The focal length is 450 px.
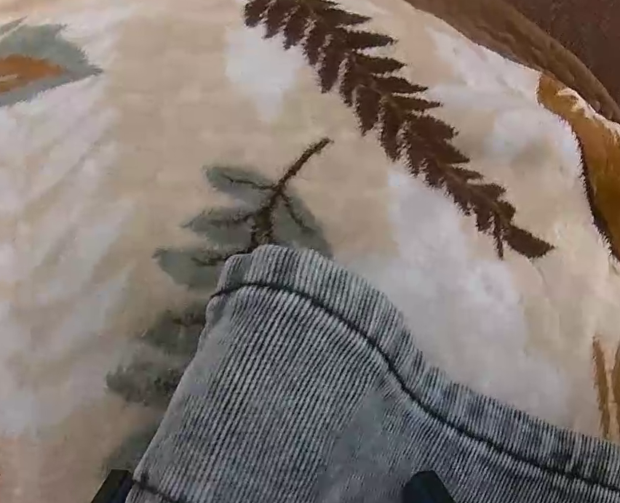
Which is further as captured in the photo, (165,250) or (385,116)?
(385,116)

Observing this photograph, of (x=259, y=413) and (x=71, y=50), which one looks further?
(x=71, y=50)

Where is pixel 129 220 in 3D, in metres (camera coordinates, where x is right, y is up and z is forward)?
(-0.062, 0.013, 0.148)

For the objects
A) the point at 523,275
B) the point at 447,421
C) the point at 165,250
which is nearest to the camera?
the point at 447,421

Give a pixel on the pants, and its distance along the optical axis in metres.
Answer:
(345, 443), 0.107 metres

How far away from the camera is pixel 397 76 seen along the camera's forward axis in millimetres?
225

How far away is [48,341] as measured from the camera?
11.9 centimetres

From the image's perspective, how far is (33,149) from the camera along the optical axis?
15.5cm

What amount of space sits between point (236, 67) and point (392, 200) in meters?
0.100

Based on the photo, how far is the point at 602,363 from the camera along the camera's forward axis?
0.167 m

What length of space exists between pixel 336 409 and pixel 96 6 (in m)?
0.249

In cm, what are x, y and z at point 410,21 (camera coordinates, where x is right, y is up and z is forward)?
(6.6, 15.3, 25.8)

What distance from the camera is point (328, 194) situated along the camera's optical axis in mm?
178

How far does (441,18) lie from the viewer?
10.67 inches

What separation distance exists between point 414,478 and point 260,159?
0.131m

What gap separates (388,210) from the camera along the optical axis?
0.180 metres

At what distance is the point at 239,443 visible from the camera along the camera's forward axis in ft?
0.317
